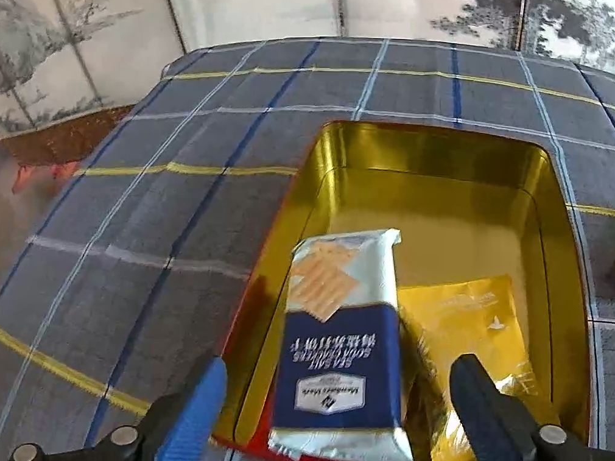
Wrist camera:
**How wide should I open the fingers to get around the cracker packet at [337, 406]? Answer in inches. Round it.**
About 2 in.

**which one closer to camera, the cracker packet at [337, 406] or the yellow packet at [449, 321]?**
The cracker packet, it seems.

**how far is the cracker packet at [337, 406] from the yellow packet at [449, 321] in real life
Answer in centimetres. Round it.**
Roughly 7 cm in a straight line.

